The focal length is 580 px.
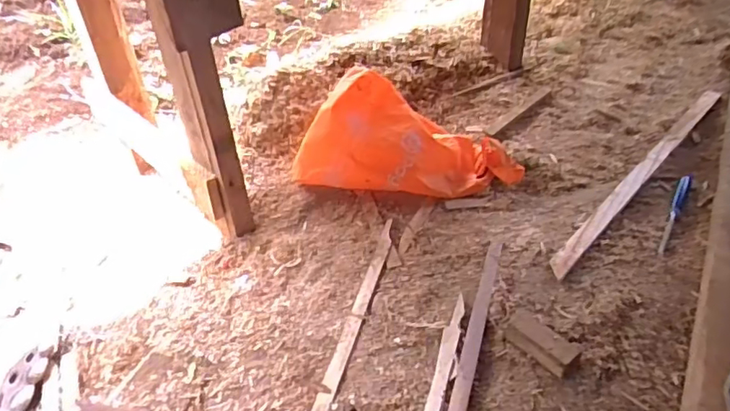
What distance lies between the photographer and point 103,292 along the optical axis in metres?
1.229

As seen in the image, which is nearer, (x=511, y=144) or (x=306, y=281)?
(x=306, y=281)

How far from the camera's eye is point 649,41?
1.653 m

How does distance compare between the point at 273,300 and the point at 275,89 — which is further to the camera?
the point at 275,89

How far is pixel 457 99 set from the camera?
147.8 cm

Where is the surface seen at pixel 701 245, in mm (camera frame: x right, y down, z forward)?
(589, 70, 1008)

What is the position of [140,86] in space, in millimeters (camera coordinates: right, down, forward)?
(-547, -289, 1401)

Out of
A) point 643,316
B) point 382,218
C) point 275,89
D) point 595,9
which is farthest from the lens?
point 595,9

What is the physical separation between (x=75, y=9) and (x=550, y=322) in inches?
45.46

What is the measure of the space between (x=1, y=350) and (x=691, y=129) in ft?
4.657

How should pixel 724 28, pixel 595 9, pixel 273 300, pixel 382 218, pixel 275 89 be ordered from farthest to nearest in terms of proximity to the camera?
pixel 595 9
pixel 724 28
pixel 275 89
pixel 382 218
pixel 273 300

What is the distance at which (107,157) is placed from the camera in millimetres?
2369

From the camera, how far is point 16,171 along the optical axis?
230.4cm

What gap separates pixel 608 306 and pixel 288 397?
515 mm

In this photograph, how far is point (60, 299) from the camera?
1.250 metres

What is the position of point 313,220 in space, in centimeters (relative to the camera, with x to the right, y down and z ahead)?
(-10.0, 2.9, 112.0)

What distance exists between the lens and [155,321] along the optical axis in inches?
39.53

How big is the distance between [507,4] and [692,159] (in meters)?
0.595

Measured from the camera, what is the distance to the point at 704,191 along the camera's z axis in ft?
3.657

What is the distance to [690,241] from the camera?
1030mm

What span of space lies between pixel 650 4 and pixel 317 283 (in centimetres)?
143.9

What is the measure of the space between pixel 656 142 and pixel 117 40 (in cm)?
124.3

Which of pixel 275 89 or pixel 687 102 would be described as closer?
pixel 275 89
